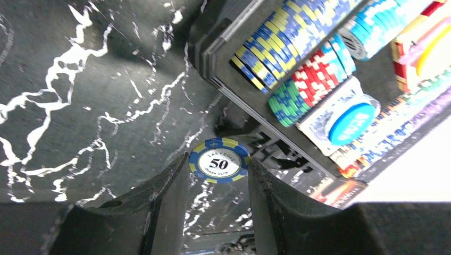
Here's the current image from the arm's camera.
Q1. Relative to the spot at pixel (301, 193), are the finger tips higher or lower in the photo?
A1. higher

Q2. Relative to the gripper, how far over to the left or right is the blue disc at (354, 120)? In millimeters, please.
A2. 126 right

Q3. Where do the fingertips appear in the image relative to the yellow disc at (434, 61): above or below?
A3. below

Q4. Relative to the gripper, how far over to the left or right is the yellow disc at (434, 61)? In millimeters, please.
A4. 187 right

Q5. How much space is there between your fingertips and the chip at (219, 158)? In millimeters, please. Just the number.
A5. 5

